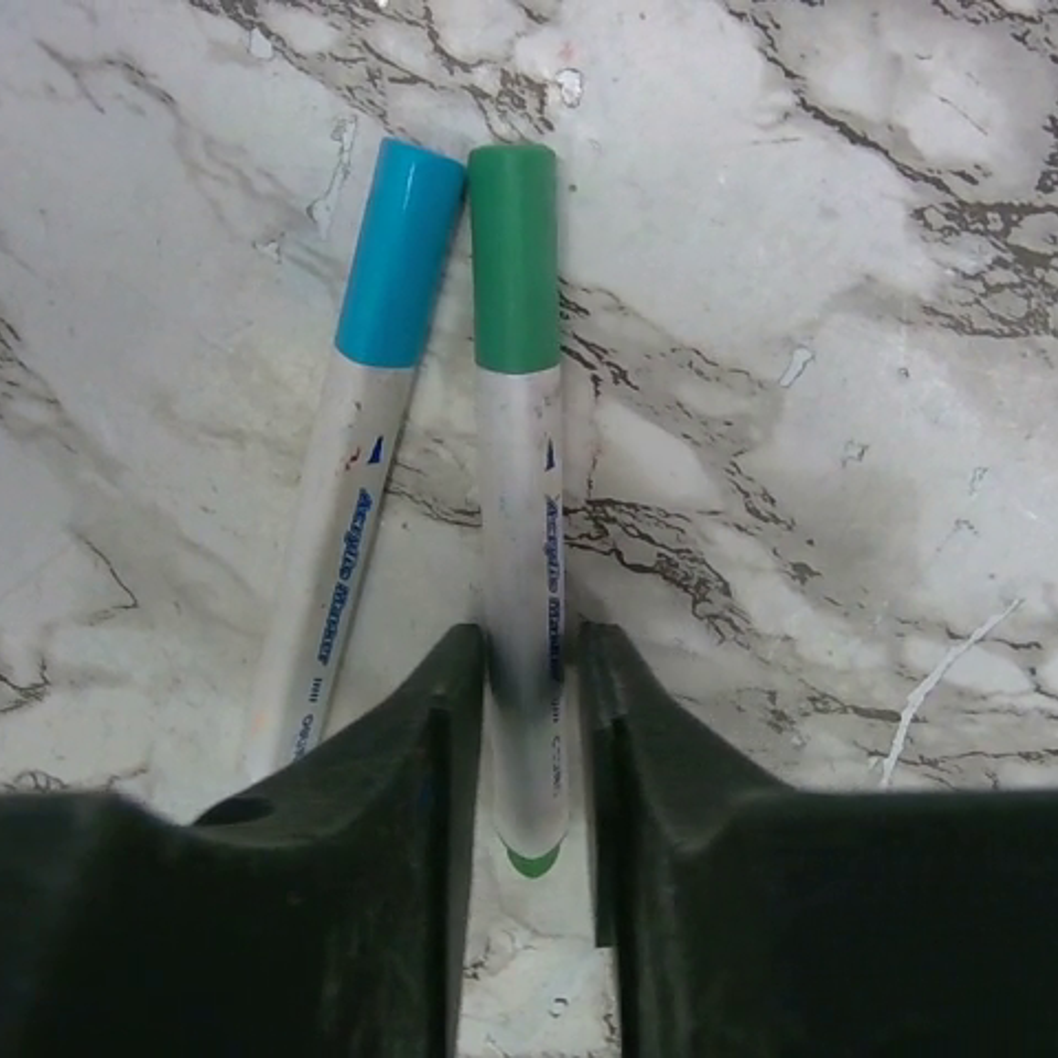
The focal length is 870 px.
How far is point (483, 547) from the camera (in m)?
0.140
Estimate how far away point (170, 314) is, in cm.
13.4
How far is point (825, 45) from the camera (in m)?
0.118
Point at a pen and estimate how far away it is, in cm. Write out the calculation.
Position in the image: (415, 197)
Edges: (308, 455), (387, 475)
Size in the image = sqrt((387 - 308)^2 + (475 - 455)^2) = 81 px
Real size ≈ 1.2 cm
Depth = focal length * real size / size in the image = 870 * 1.2 / 81 = 12.9 cm
